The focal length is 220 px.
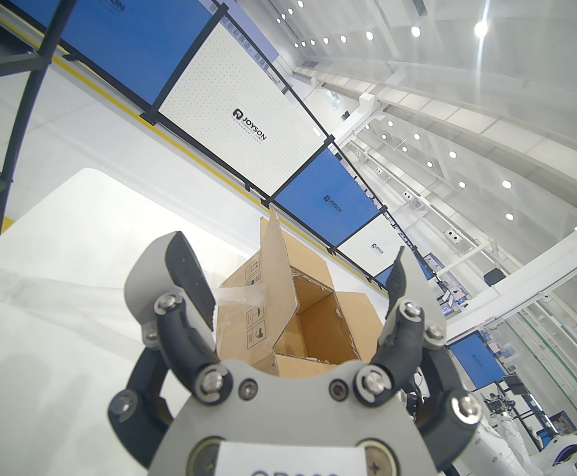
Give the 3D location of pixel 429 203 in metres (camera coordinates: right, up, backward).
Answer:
(4.257, 1.072, -6.657)

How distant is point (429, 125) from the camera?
5747 millimetres

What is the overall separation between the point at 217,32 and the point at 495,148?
6.311m

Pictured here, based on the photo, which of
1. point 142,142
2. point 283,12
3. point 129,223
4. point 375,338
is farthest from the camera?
point 283,12

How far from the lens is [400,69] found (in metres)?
5.492

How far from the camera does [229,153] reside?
7.601ft

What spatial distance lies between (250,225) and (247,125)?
3.398ft

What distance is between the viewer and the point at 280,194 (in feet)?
9.100

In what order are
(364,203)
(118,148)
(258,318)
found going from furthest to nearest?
(364,203) > (118,148) > (258,318)

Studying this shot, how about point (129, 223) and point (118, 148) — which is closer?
point (129, 223)

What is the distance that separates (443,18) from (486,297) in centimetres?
634.1

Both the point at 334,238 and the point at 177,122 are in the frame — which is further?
the point at 334,238

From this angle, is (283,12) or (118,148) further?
(283,12)

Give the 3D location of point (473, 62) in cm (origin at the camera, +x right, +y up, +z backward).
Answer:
(391.7, 383.8, -423.7)

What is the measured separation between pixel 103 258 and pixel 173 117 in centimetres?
216.2

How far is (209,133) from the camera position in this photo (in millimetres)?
2154

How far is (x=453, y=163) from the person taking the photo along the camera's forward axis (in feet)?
19.127

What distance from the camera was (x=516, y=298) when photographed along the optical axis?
4.580 m

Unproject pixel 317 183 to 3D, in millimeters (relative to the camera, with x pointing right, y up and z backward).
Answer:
(306, 707, -2769)

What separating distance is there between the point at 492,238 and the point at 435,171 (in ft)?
8.374

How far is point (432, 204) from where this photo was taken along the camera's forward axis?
667.5 cm

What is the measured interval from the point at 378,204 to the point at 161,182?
2.763 meters

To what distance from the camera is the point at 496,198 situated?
18.236 feet
